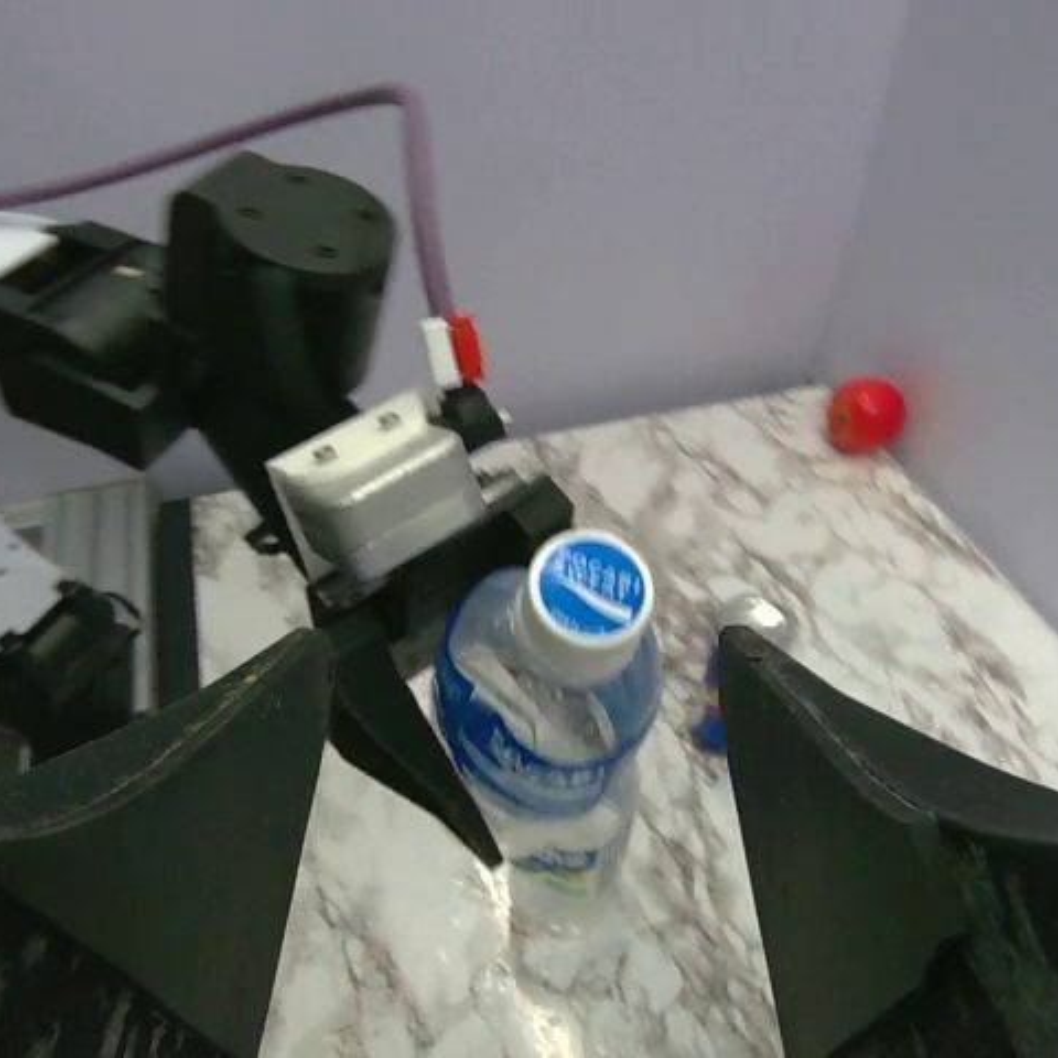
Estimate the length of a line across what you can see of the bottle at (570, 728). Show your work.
Actual span ≈ 6.0 cm
Endpoints: (441, 728), (649, 728)
Apparent span = 649 - 441 = 208 px
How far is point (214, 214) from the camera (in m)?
0.264
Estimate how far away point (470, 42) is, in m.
0.678
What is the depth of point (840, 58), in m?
0.788
